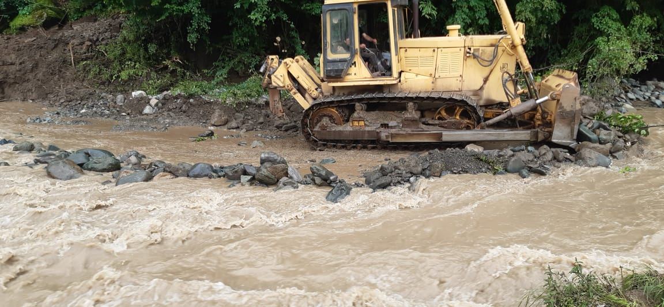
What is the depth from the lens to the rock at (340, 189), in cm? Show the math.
Edge pixels: (344, 180), (327, 201)
Actual span parallel to the image plane ≈ 33.5 cm
Span in pixels = √((344 - 327)² + (201 - 180)²) = 27 px
Focal length ≈ 490 px
Distance = focal length · actual span / span in pixels = 490 · 33.5 / 27 = 608.0 cm
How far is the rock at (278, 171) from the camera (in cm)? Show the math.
Edge pixels: (267, 170), (288, 170)
Actual span parallel to the image plane ≈ 27.2 cm
Span in pixels = 288 - 267 = 21 px
Distance = focal length · actual span / span in pixels = 490 · 27.2 / 21 = 634.7 cm
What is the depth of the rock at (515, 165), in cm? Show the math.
Edge pixels: (506, 165), (525, 165)
Actual span parallel to the image plane ≈ 27.3 cm
Span in pixels = 525 - 506 = 19 px
Distance = focal length · actual span / span in pixels = 490 · 27.3 / 19 = 704.1 cm
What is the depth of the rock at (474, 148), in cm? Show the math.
Edge pixels: (464, 147), (484, 150)
Actual span parallel to the image plane ≈ 30.1 cm
Span in pixels = √((484 - 464)² + (150 - 147)²) = 20 px
Distance = focal length · actual span / span in pixels = 490 · 30.1 / 20 = 737.5 cm
